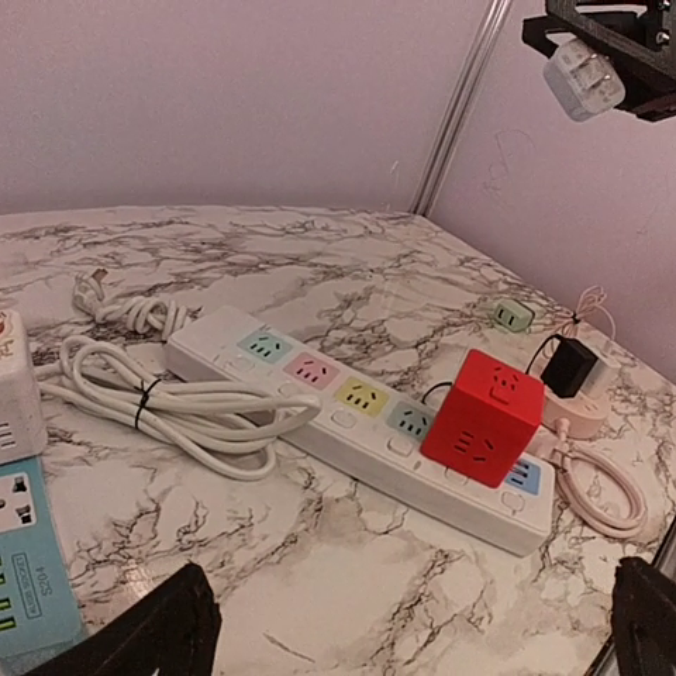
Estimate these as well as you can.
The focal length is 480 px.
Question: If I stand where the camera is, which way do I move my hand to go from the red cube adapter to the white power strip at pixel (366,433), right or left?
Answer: left

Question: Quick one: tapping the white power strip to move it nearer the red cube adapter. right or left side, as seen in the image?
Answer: left

